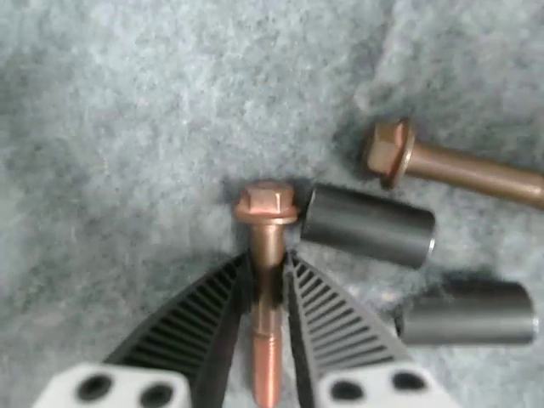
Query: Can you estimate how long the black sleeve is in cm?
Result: Best guess, 3.4 cm.
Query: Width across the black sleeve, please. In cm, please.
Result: My estimate is 1.7 cm.
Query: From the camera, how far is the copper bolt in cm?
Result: 11.1 cm or so.
